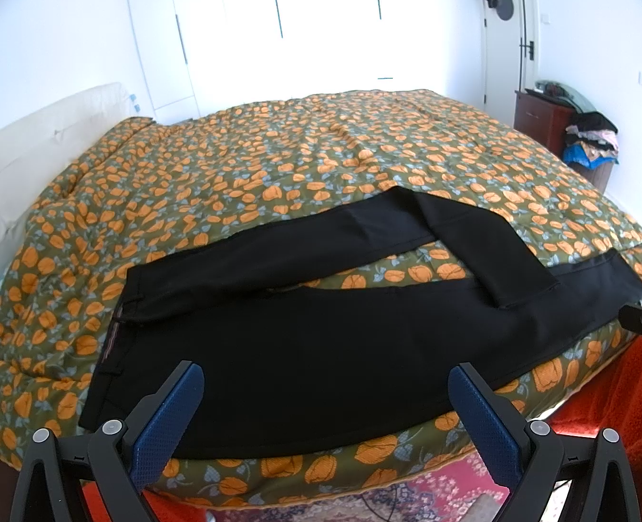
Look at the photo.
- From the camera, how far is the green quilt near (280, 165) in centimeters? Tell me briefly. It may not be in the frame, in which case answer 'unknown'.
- Close to 74.4 cm.
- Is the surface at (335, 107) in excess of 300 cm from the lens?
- no
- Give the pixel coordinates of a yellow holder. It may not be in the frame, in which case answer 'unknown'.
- unknown
